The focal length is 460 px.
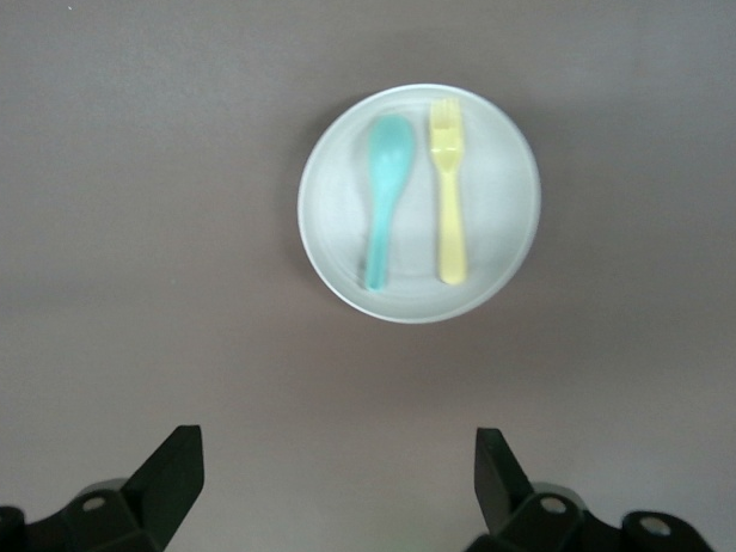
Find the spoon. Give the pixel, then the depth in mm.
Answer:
(385, 198), 383 mm

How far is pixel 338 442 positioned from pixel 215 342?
0.16 m

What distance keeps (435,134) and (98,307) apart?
12.65 inches

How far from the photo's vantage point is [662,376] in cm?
47.1

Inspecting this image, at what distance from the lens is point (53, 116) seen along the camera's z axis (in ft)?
1.14

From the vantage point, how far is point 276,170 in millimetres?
375

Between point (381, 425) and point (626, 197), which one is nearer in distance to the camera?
point (626, 197)

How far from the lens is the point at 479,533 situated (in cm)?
52.3

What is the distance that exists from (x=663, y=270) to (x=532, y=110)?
202 millimetres

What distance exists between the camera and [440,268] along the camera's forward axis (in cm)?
41.3

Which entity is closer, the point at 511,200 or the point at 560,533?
the point at 560,533

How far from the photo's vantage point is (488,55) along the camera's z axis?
0.36 meters

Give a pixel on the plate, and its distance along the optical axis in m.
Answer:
[496, 170], 0.387 m

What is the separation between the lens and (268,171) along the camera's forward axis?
0.38m

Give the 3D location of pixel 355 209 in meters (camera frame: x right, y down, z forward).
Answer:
(-0.011, -0.056, 0.391)

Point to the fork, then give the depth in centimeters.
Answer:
[451, 195], 38.9 centimeters

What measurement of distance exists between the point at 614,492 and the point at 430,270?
35.3 centimetres

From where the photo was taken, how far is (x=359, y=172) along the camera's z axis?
14.97 inches

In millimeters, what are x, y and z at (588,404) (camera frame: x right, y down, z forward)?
(228, 133, 475)

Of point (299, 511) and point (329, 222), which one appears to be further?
point (299, 511)
